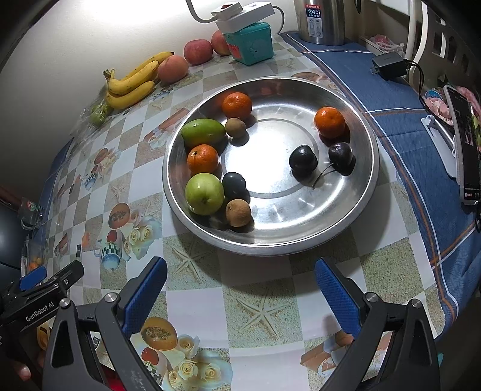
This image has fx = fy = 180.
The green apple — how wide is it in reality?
That'd be about 36 millimetres.

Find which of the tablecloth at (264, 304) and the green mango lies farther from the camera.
It's the green mango.

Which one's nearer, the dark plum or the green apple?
The closer one is the green apple.

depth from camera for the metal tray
I'd estimate 169 millimetres.

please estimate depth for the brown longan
It's about 167 millimetres away.

